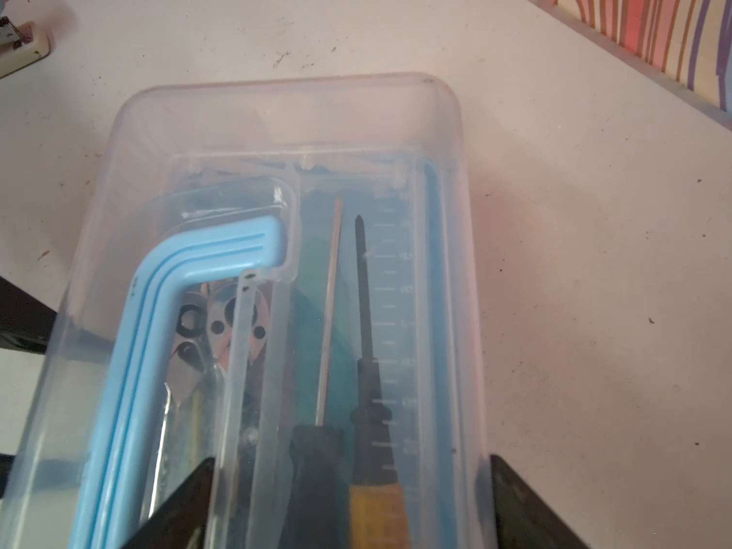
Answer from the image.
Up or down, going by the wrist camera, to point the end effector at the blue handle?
up
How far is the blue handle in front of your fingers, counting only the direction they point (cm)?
4.5 centimeters
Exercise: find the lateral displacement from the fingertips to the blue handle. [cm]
left: 4.7 centimeters
